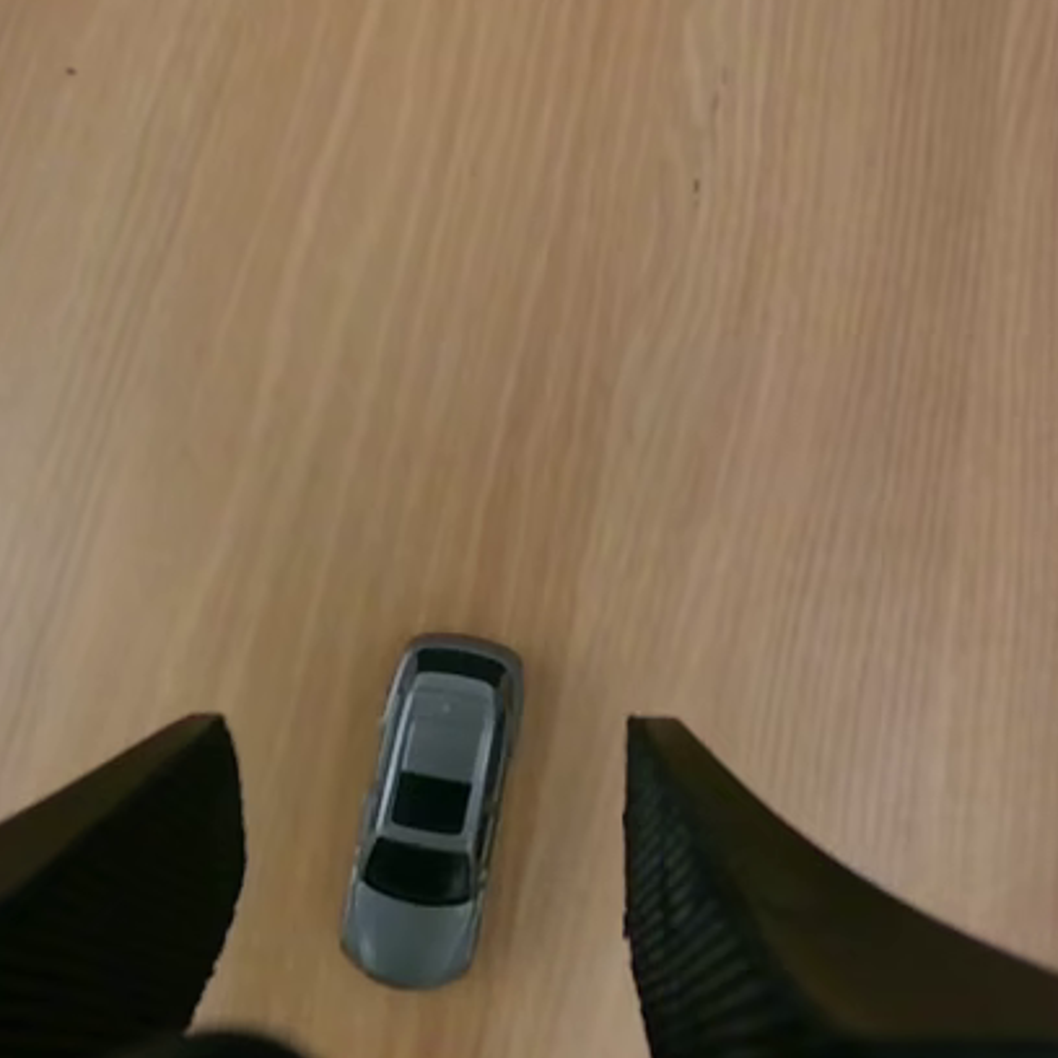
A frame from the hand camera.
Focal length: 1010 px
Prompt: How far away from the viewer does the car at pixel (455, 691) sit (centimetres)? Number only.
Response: 19

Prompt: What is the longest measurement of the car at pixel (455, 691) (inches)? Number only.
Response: 3

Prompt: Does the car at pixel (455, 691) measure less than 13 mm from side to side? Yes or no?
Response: No.

